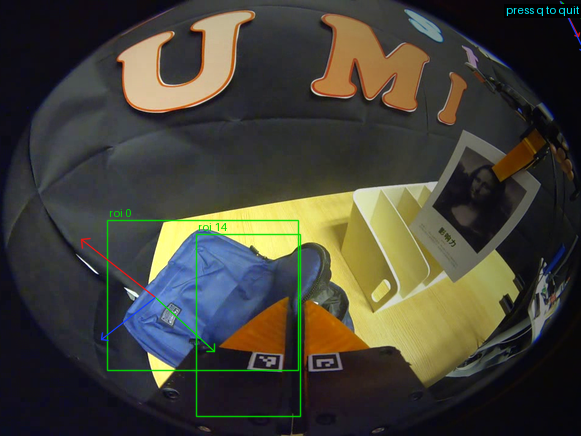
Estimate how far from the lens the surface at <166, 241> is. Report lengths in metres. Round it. 0.54 m
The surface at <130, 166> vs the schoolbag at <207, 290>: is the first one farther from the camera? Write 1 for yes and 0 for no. 1
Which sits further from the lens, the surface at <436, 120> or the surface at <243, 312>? the surface at <436, 120>
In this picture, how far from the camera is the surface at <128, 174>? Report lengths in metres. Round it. 0.39 m
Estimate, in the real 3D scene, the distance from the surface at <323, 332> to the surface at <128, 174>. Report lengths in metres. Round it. 0.60 m
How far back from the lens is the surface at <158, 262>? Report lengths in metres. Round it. 0.48 m
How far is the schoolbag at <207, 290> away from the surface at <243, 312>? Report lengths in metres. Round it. 0.09 m
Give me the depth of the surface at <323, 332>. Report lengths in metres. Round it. 0.08 m
